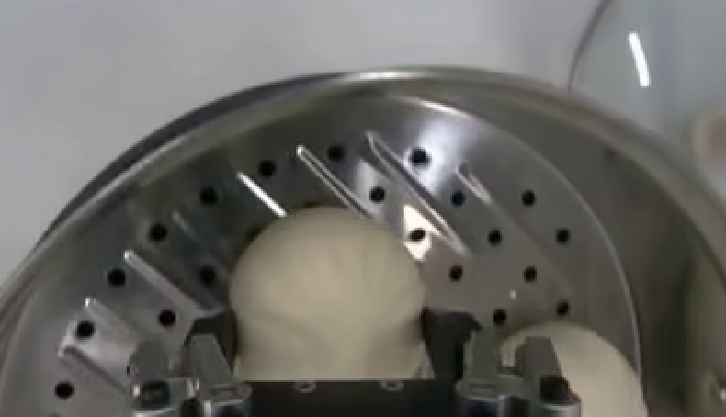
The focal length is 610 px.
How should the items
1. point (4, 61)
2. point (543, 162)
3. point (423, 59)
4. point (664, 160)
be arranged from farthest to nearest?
point (423, 59)
point (4, 61)
point (543, 162)
point (664, 160)

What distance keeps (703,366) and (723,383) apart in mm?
10

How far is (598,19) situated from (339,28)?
0.189m

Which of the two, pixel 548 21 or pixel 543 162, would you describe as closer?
pixel 543 162

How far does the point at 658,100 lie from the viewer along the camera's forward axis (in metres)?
0.459

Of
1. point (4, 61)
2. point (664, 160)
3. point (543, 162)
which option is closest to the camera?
point (664, 160)

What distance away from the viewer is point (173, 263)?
225mm

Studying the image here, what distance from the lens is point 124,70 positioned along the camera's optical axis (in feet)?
1.129

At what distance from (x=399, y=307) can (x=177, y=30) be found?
225mm

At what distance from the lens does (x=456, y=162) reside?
254 mm

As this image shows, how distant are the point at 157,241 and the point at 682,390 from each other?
0.231 meters

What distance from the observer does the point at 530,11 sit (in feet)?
1.382

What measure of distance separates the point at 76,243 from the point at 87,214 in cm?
6.5

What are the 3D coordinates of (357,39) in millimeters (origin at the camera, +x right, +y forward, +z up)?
(-4, 386, 108)

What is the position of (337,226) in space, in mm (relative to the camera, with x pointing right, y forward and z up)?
(-10, 229, -7)

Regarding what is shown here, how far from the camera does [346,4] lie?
0.380m

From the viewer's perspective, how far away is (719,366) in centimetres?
25.4

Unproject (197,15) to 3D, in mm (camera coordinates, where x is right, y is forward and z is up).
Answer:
(-100, 353, 116)

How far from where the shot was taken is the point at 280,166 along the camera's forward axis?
231 millimetres

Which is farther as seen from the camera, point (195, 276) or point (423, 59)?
point (423, 59)

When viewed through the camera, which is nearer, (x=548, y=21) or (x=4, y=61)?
(x=4, y=61)

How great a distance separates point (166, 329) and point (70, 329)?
0.114ft

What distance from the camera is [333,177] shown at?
0.785ft
